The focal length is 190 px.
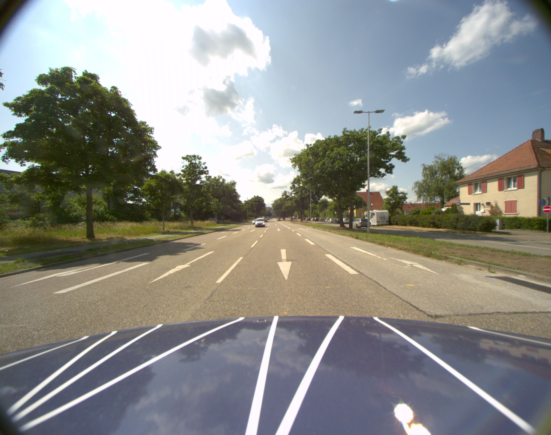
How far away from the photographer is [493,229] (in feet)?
57.6

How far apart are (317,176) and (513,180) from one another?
22560mm

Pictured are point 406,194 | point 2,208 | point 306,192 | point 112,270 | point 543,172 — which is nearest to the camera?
point 112,270

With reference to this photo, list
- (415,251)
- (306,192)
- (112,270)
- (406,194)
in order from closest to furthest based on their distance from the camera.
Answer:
(112,270) → (415,251) → (406,194) → (306,192)

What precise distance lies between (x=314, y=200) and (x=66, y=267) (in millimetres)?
52645

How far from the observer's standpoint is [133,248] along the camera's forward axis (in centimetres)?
1161

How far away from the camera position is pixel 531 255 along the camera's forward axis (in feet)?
26.5

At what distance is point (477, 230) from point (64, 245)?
32963 millimetres

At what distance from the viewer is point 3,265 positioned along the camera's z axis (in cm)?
750

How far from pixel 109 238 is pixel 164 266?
42.3ft

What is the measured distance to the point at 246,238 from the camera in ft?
55.6

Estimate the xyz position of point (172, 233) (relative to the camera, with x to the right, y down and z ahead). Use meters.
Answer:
(-12.14, 1.58, 22.47)

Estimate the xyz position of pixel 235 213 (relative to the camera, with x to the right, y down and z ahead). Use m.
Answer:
(-16.25, -2.51, 75.58)

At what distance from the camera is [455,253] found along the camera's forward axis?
7668 millimetres

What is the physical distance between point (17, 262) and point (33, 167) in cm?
1011

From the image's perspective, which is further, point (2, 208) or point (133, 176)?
point (2, 208)

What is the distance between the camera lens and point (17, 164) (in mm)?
11401

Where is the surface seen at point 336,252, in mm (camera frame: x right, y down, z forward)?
(2851, 1550, 9238)

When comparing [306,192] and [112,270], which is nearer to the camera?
[112,270]

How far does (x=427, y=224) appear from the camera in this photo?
24570mm

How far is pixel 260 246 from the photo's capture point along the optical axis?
12.0m

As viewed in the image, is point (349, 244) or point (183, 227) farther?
point (183, 227)

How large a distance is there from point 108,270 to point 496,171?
37441 mm
